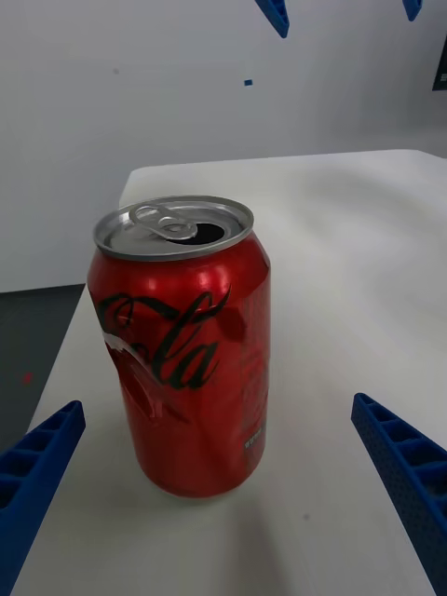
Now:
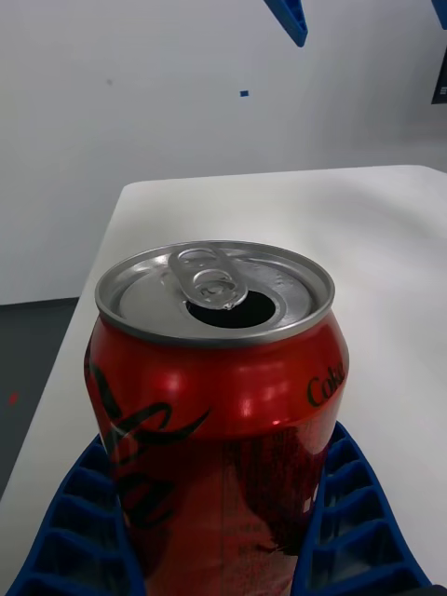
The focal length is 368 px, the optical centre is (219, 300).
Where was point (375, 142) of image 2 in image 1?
[376, 130]
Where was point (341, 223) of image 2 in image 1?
[331, 202]
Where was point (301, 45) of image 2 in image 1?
[284, 36]
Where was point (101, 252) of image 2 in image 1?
hidden
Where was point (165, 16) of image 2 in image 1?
[169, 8]
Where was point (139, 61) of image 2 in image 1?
[144, 54]
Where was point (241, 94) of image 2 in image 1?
[245, 83]
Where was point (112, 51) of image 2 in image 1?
[118, 44]
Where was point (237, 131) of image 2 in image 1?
[240, 121]
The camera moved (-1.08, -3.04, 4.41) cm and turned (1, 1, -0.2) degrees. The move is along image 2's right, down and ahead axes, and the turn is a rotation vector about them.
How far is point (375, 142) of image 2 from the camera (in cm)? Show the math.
Match in image 1: (376, 130)
Lens distortion: small
With the camera's turn undone = (376, 130) rotated by (-1, -1, 0.2) degrees = (368, 139)
Disparity in x = 368 − 375 = -7 px, too small to triangulate
Depth by eye ≈ 147.7 cm
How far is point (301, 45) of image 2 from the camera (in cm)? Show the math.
Match in image 1: (284, 36)
Lens distortion: too large to triangulate
Depth by eye ≈ 25.7 cm
